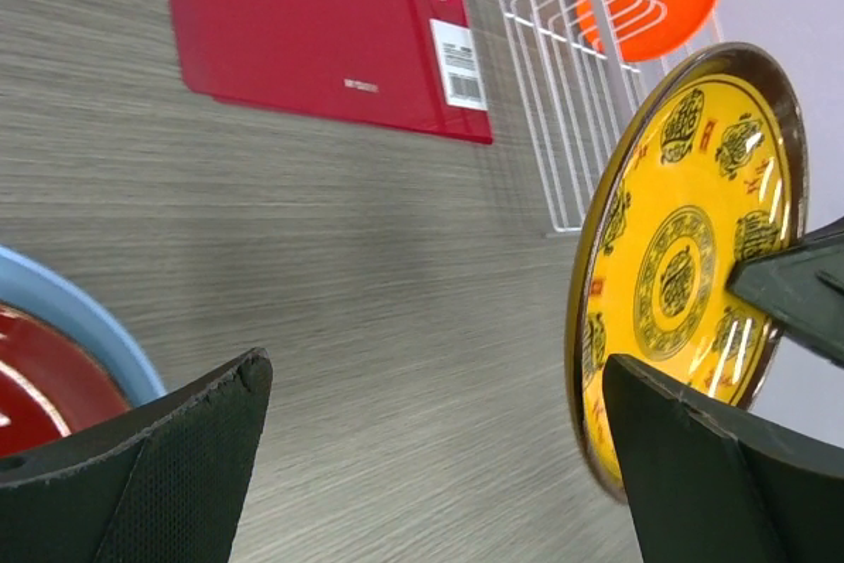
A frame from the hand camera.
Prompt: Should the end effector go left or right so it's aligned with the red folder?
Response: left

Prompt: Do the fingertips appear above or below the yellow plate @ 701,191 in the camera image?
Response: below

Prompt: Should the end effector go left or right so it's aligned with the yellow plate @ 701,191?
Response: right

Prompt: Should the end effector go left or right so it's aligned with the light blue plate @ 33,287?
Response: left

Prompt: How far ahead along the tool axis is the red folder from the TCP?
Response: 28.3 cm

